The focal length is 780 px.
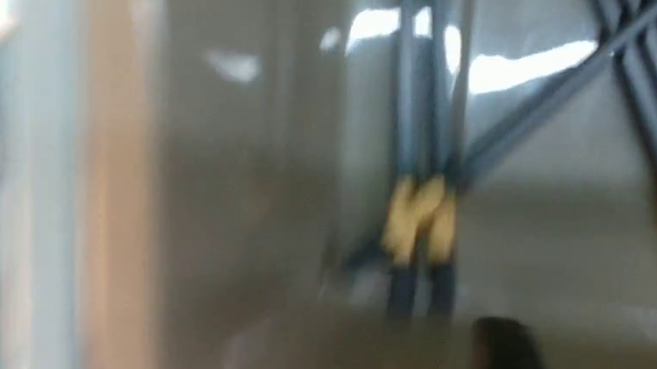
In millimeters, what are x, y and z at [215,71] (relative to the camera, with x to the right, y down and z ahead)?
(-25, -25, 177)

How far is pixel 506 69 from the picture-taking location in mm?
209

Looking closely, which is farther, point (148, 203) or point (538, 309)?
point (538, 309)

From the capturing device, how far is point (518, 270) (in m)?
0.216

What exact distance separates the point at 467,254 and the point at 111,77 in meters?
0.116

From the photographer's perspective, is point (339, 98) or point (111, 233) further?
point (339, 98)

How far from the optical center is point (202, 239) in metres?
0.174

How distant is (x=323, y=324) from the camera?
214 millimetres

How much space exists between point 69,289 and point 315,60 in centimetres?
9.4

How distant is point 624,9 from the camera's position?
201mm

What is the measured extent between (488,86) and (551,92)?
17 mm

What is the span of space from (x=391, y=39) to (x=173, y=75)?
0.074m

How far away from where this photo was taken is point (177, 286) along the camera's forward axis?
0.163 metres

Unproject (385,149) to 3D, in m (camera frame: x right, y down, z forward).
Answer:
(0.016, -0.010, 0.219)

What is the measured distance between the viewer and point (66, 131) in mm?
145

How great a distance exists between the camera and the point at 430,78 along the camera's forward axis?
0.213 metres

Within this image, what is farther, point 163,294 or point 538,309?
point 538,309

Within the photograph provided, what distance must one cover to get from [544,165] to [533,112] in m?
0.015

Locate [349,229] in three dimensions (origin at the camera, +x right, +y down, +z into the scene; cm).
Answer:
(0.6, 1.3, 22.3)

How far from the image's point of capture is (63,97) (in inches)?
5.67

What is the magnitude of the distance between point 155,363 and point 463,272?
0.315 feet
